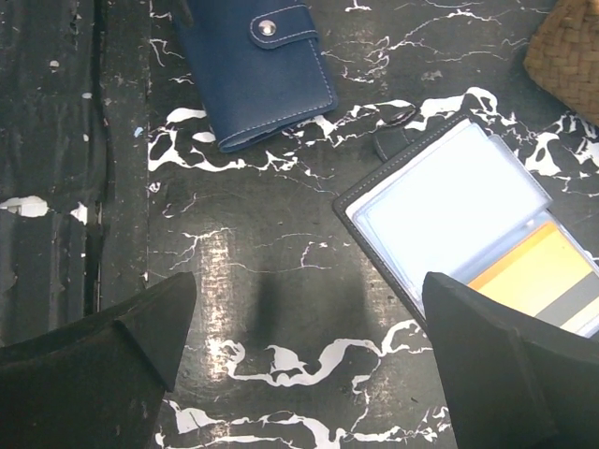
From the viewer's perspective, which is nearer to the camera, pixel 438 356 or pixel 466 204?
pixel 438 356

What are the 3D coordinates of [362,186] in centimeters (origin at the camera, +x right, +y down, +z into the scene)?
(3.7, -2.2, 23.9)

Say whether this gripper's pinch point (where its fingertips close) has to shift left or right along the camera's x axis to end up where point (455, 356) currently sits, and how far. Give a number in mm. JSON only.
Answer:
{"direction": "right", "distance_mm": 41}

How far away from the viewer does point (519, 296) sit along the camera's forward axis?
22.0 centimetres

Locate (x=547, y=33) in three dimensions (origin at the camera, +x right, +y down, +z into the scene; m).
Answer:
(0.140, -0.107, 0.222)

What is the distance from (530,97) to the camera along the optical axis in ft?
0.814

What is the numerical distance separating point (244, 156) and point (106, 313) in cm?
15.7

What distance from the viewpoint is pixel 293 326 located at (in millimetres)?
233

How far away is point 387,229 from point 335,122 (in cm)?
7.4

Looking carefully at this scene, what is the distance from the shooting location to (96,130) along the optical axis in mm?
255

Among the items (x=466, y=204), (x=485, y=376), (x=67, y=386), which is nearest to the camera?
(x=67, y=386)

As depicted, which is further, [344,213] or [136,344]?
[344,213]

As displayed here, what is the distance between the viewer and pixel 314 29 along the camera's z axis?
0.755 ft

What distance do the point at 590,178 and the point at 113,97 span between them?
0.982 ft

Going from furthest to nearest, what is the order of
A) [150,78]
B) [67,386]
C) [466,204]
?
[150,78] → [466,204] → [67,386]

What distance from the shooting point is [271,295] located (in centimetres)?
23.6

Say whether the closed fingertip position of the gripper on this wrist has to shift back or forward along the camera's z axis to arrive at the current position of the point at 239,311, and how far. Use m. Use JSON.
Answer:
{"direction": "forward", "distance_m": 0.086}

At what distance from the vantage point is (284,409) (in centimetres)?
22.8

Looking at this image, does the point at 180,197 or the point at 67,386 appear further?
the point at 180,197

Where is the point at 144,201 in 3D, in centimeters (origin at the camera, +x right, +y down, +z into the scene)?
(-9.3, -1.4, 24.7)

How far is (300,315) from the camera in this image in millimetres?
234

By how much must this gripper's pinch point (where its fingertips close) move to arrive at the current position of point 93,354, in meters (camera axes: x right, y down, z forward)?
(-0.045, 0.006, -0.067)

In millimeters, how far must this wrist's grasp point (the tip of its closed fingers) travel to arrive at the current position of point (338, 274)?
90

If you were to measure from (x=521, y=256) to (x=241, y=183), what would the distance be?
0.167 meters

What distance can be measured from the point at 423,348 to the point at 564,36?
0.608 ft

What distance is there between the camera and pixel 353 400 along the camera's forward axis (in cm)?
22.8
